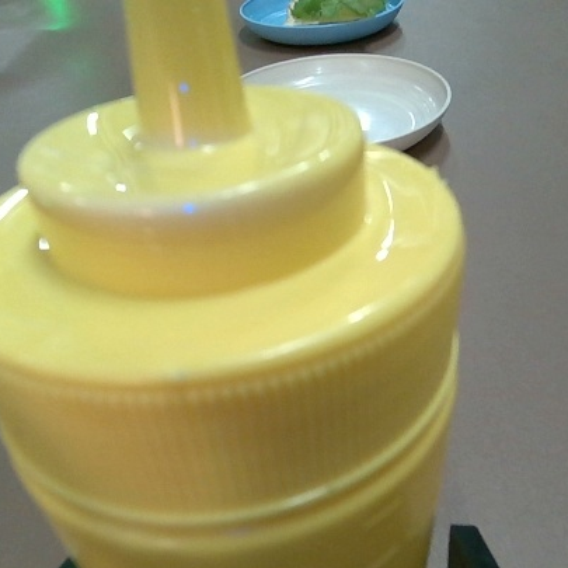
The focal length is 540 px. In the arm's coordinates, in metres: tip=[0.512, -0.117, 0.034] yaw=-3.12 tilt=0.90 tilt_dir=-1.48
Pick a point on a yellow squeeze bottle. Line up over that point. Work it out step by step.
Yellow squeeze bottle: at (201, 321)
Spot straight below the gripper: (294, 536)
Gap right in the picture ≈ -0.002 m
Gap up in the picture ≈ -0.008 m (as if seen from straight overhead; perspective puts the point's pixel above the landing spot)
Picture right, in the arm's axes = (cos(yaw), sin(yaw)) = (cos(-3.12), sin(-3.12)) = (-1.000, -0.022)
Picture up, in the arm's axes = (-sin(yaw), cos(yaw)) = (0.022, -1.000)
Move = gap right × picture right + gap up × picture up = -0.002 × (-1.000, -0.022) + (-0.008) × (0.022, -1.000) = (0.002, 0.008) m
Target = tip + move = (0.512, -0.117) + (0.002, 0.008) = (0.514, -0.109) m
Length of the move = √(0.002² + 0.008²) = 0.008 m
Lined up already (within 0.02 m)? 0.008 < 0.02, so yes
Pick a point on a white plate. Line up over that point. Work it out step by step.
White plate: at (400, 98)
Spot straight below the gripper: (294, 536)
Gap right in the picture ≈ 0.075 m
Gap up in the picture ≈ 0.407 m
Picture right, in the arm's axes = (cos(yaw), sin(yaw)) = (cos(-3.12), sin(-3.12)) = (-1.000, -0.022)
Picture up, in the arm's axes = (-sin(yaw), cos(yaw)) = (0.022, -1.000)
Move = gap right × picture right + gap up × picture up = 0.075 × (-1.000, -0.022) + 0.407 × (0.022, -1.000) = (-0.066, -0.409) m
Target = tip + move = (0.512, -0.117) + (-0.066, -0.409) = (0.446, -0.526) m
Length of the move = √((-0.066)² + (-0.409)²) = 0.414 m
Lined up already (within 0.02 m)? 0.414 ≥ 0.02, so no
